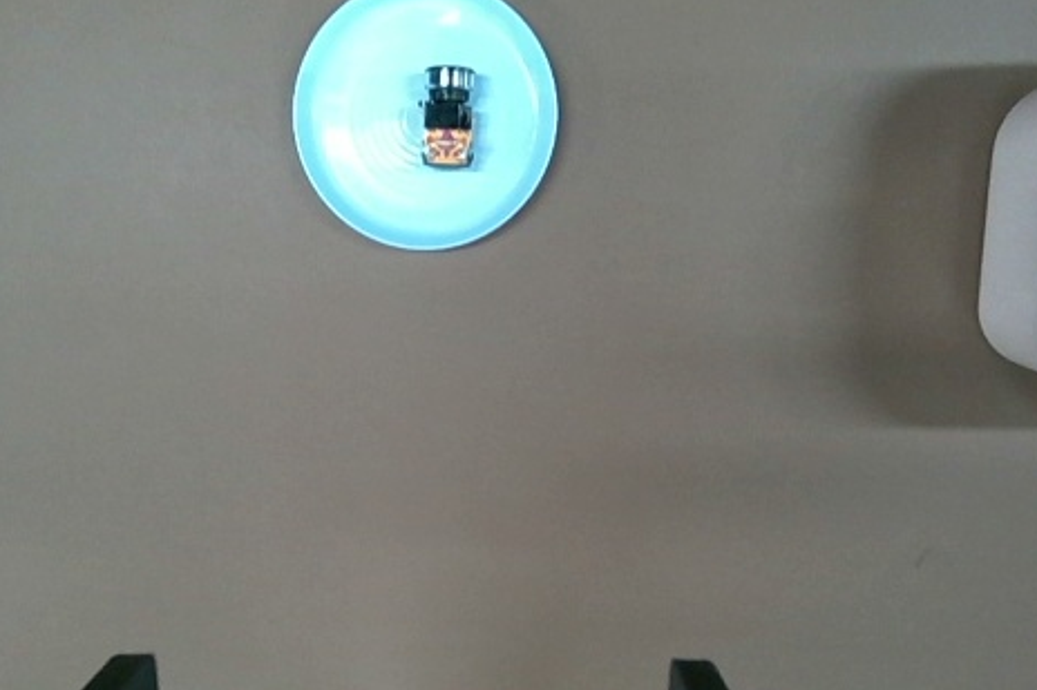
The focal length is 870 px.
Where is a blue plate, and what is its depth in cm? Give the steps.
Location: (358, 97)
Edges: (293, 112), (557, 112)
Span in the image = 557 − 293 = 264 px
Actual span ≈ 18.5 cm
Depth = focal length × actual span ÷ span in the image = 870 × 18.5 ÷ 264 = 61.0 cm
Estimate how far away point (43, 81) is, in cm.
62.7
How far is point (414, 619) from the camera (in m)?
0.688
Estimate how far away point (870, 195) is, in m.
0.615
